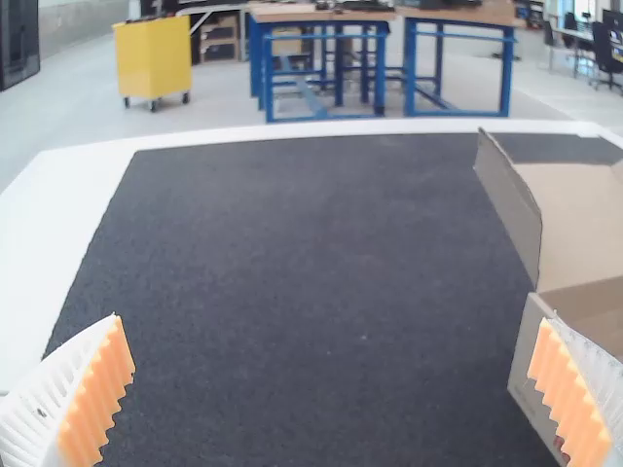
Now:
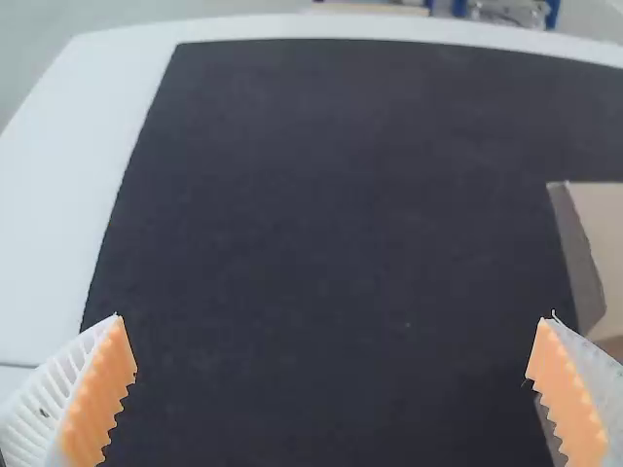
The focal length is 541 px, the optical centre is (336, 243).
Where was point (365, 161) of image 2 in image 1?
[314, 218]
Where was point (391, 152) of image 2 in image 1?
[339, 211]
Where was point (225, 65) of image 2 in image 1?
[180, 164]
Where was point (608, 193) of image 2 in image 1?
[539, 164]
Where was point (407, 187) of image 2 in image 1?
[355, 233]
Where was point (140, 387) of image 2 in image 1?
hidden
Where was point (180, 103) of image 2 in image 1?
[140, 192]
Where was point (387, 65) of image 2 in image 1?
[332, 153]
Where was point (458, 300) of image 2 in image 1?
[415, 307]
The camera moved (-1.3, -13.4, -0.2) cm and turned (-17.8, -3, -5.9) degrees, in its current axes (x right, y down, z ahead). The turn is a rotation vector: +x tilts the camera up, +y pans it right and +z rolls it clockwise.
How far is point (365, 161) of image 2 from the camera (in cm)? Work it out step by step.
Match in image 1: (314, 218)
Lens distortion: small
Corrected for the turn = (314, 218) rotated by (17.8, 3, 5.9) degrees = (354, 41)
Shift in y = 41 - 161 = -120 px
Pixels from centre = 41 - 243 = -202 px
Depth = (focal length · move down - pixels from centre · move ahead) / shift = (541 · (-13.4) - (-202) · (-0.2)) / (-120) = (-7249.4 - 40.4) / (-120) = -7289.8 / (-120) = 60.7 cm
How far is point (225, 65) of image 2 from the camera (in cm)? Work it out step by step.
Match in image 1: (180, 164)
Lens distortion: too large to triangulate
Depth by eye ≈ 78.8 cm
